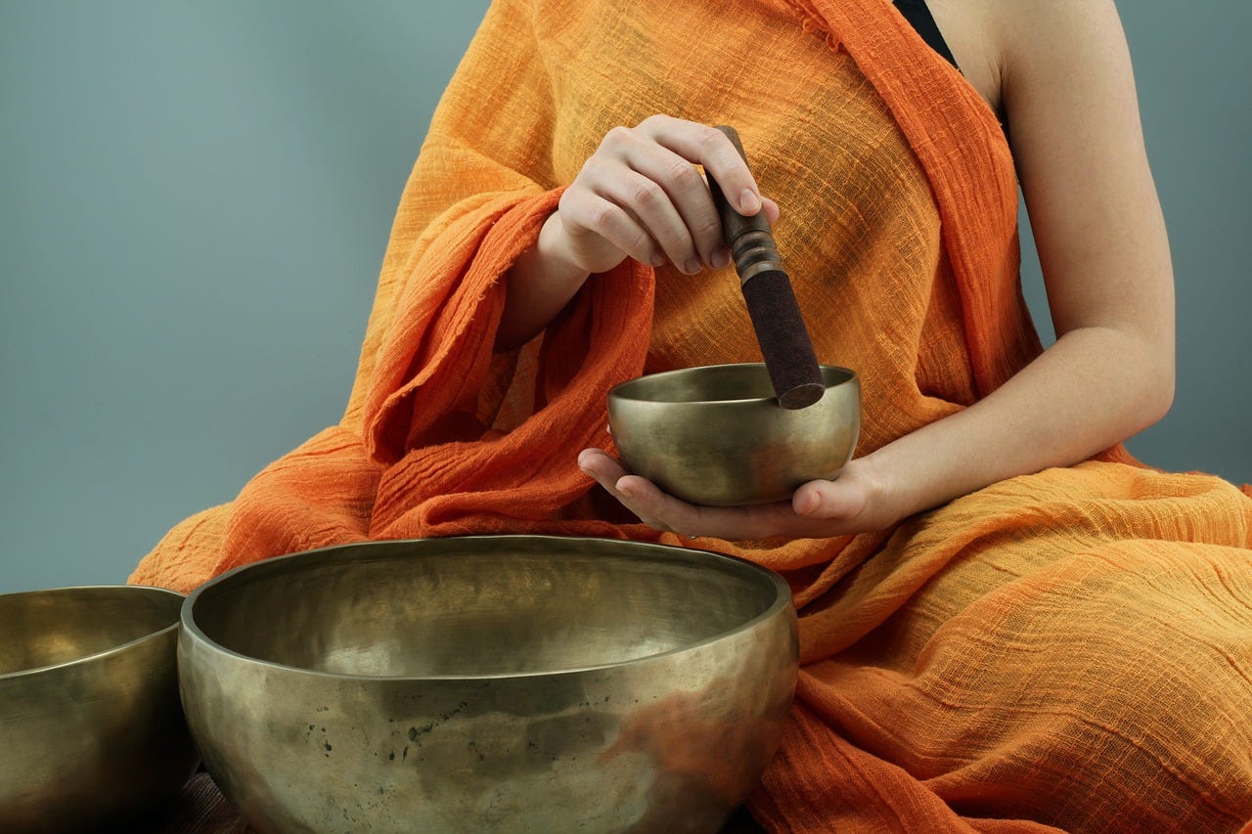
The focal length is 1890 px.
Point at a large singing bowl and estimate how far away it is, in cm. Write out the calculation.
Pixel: (490, 686)
Endpoints: (184, 691), (790, 681)
Apparent span = √((790 − 184)² + (691 − 681)²) = 606 px
Real span ≈ 28.5 cm
Distance from the camera = focal length × real span / apparent span = 1890 × 28.5 / 606 = 88.9 cm
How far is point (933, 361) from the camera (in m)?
1.243
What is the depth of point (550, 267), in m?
1.163
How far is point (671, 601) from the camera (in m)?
1.064
